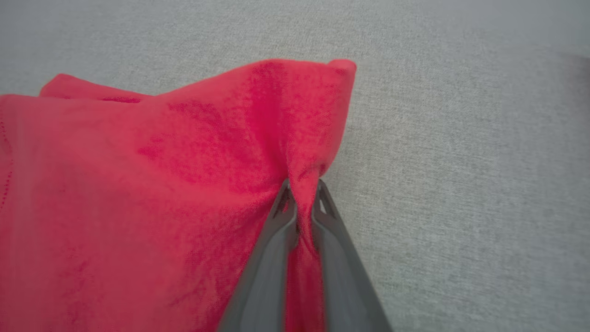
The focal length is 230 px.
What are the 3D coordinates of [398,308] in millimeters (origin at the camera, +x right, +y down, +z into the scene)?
(51, 70, 108)

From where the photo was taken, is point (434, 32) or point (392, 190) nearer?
point (392, 190)

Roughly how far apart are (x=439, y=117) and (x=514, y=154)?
0.166ft

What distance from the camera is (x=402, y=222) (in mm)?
124

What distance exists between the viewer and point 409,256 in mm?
117

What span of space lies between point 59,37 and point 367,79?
12.40 inches

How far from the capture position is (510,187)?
13.0 cm

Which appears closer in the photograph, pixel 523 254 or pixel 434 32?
pixel 523 254

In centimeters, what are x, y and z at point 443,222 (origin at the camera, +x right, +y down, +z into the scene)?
(8.2, 3.2, 12.3)

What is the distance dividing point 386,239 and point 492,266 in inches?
2.20

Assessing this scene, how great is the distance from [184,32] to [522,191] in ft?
0.94

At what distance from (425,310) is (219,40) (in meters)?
0.24

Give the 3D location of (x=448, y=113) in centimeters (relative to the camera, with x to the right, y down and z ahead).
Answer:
(10.6, -3.5, 15.5)

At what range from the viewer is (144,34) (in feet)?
0.70

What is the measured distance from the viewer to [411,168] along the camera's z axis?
0.14 m

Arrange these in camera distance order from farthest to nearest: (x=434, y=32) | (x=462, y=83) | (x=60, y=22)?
(x=60, y=22) → (x=434, y=32) → (x=462, y=83)

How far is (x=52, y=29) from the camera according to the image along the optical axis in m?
0.23

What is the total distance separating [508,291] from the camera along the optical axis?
108 mm

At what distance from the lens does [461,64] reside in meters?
0.18

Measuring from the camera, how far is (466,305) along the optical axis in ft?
0.35

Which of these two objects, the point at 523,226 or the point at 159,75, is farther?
the point at 159,75

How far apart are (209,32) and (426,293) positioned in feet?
0.83

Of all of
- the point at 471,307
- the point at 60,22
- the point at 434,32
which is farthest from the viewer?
the point at 60,22
